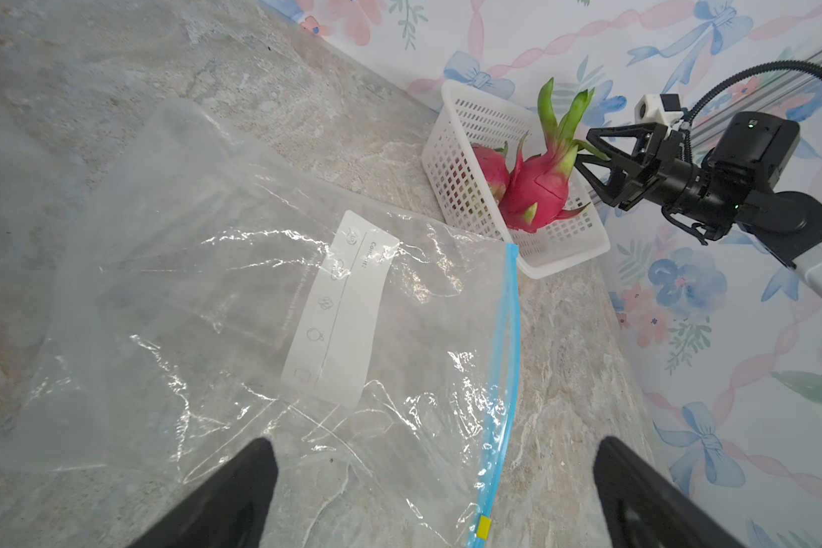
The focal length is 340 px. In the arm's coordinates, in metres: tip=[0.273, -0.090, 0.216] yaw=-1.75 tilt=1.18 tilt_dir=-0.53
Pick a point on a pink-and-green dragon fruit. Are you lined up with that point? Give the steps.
Pink-and-green dragon fruit: pixel (532, 203)
Where the gripper would land, going straight down: (243, 477)
Gap right in the image ≈ 0.248 m
Gap up in the image ≈ 0.299 m
Image right, in the arm's axes = (cos(yaw), sin(yaw)) = (cos(-1.75), sin(-1.75)) = (-0.178, -0.984)
Image up, in the arm's axes = (-sin(yaw), cos(yaw)) = (0.984, -0.178)
Move = gap right × image right + gap up × image up = 0.248 × (-0.178, -0.984) + 0.299 × (0.984, -0.178) = (0.250, -0.297) m
New position = tip + move = (0.273, -0.090) + (0.250, -0.297) = (0.523, -0.387) m
Length of the move = √(0.250² + (-0.297)²) = 0.388 m
Lined up (within 0.02 m)? 0.388 ≥ 0.02, so no
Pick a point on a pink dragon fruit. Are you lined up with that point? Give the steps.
Pink dragon fruit: pixel (492, 163)
Where the gripper would land, going straight down: (243, 477)
Gap right in the image ≈ 0.189 m
Gap up in the image ≈ 0.341 m
Image right, in the arm's axes = (cos(yaw), sin(yaw)) = (cos(-1.75), sin(-1.75)) = (-0.178, -0.984)
Image up, in the arm's axes = (-sin(yaw), cos(yaw)) = (0.984, -0.178)
Move = gap right × image right + gap up × image up = 0.189 × (-0.178, -0.984) + 0.341 × (0.984, -0.178) = (0.302, -0.247) m
New position = tip + move = (0.273, -0.090) + (0.302, -0.247) = (0.575, -0.337) m
Length of the move = √(0.302² + (-0.247)²) = 0.390 m
Lined up (within 0.02 m)? 0.390 ≥ 0.02, so no
